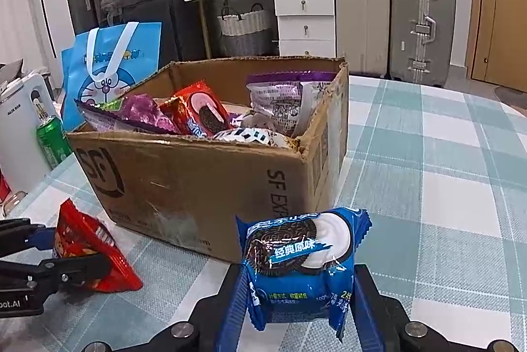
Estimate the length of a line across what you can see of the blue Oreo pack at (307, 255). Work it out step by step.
True size ≈ 4.3 cm
Edges: (303, 215), (315, 318)
Size in pixels = √((315 - 303)² + (318 - 215)²) = 104 px
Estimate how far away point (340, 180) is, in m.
0.28
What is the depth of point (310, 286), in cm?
10.7
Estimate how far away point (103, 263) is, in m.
0.18
